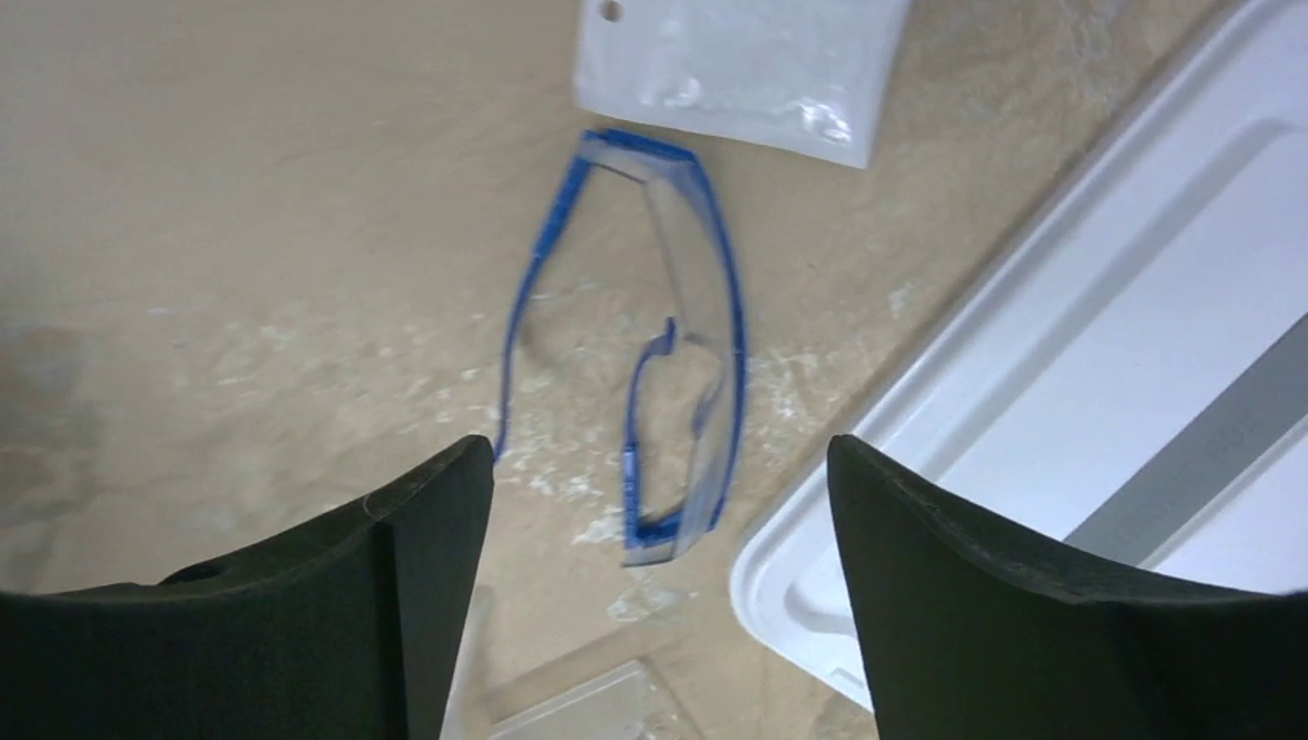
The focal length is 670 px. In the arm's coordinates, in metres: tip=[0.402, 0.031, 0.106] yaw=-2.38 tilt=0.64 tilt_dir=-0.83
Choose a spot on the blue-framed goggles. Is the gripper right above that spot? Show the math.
Blue-framed goggles: pixel (690, 332)
Where the gripper would land: (657, 355)
Gap right in the image ≈ 0.011 m
Gap up in the image ≈ 0.009 m
Image right, in the arm's axes = (cos(yaw), sin(yaw)) = (cos(-2.38), sin(-2.38)) = (-0.724, -0.690)
Image up, in the arm's axes = (-sin(yaw), cos(yaw)) = (0.690, -0.724)
Move = gap right · image right + gap up · image up = 0.011 · (-0.724, -0.690) + 0.009 · (0.690, -0.724) = (-0.002, -0.014) m
Target = tip + move = (0.402, 0.031) + (-0.002, -0.014) = (0.400, 0.017) m
Distance to move = √((-0.002)² + (-0.014)²) = 0.014 m
Lined up (within 0.02 m)? 0.014 < 0.02, so yes
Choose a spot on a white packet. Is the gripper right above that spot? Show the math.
White packet: pixel (741, 62)
Where the gripper would land: (657, 355)
Gap right in the image ≈ 0.026 m
Gap up in the image ≈ 0.097 m
Image right, in the arm's axes = (cos(yaw), sin(yaw)) = (cos(-2.38), sin(-2.38)) = (-0.724, -0.690)
Image up, in the arm's axes = (-sin(yaw), cos(yaw)) = (0.690, -0.724)
Move = gap right · image right + gap up · image up = 0.026 · (-0.724, -0.690) + 0.097 · (0.690, -0.724) = (0.048, -0.088) m
Target = tip + move = (0.402, 0.031) + (0.048, -0.088) = (0.450, -0.057) m
Distance to move = √(0.048² + (-0.088)²) = 0.100 m
Lined up (within 0.02 m)? 0.100 ≥ 0.02, so no
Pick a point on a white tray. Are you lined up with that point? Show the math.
White tray: pixel (1080, 403)
Where the gripper would land: (657, 355)
Gap right in the image ≈ 0.150 m
Gap up in the image ≈ -0.015 m
Image right, in the arm's axes = (cos(yaw), sin(yaw)) = (cos(-2.38), sin(-2.38)) = (-0.724, -0.690)
Image up, in the arm's axes = (-sin(yaw), cos(yaw)) = (0.690, -0.724)
Move = gap right · image right + gap up · image up = 0.150 · (-0.724, -0.690) + (-0.015) · (0.690, -0.724) = (-0.119, -0.093) m
Target = tip + move = (0.402, 0.031) + (-0.119, -0.093) = (0.283, -0.062) m
Distance to move = √((-0.119)² + (-0.093)²) = 0.151 m
Lined up (within 0.02 m)? 0.151 ≥ 0.02, so no
